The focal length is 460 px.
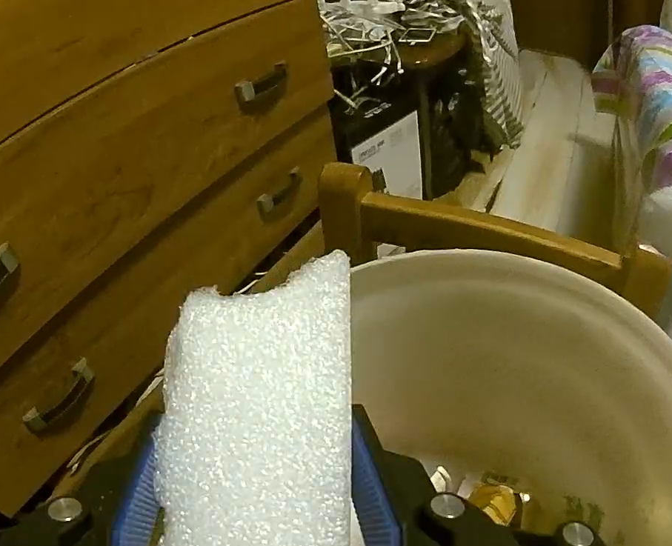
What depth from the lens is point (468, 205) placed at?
116.8 centimetres

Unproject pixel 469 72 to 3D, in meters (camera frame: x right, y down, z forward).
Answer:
(0.352, -0.504, 1.044)

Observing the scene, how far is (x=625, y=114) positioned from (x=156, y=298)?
1037mm

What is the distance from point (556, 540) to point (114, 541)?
0.258 feet

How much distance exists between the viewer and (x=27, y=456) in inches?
16.20

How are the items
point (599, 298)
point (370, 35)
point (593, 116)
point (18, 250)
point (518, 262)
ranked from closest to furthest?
point (599, 298) < point (518, 262) < point (18, 250) < point (370, 35) < point (593, 116)

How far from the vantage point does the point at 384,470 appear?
8.8 centimetres

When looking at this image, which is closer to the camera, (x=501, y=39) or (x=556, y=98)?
(x=501, y=39)

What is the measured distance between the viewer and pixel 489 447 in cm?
31.0

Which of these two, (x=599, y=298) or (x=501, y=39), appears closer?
(x=599, y=298)

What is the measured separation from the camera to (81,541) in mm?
59

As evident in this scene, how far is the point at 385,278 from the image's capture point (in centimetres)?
24.3

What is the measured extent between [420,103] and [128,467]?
0.97 m

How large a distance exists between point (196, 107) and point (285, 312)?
46.5 cm

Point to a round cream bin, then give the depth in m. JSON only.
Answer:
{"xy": [587, 356], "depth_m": 0.220}

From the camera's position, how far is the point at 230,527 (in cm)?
8.3

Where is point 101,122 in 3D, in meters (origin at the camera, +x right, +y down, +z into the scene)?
(-0.230, -0.159, 0.400)

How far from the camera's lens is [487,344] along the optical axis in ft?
0.85
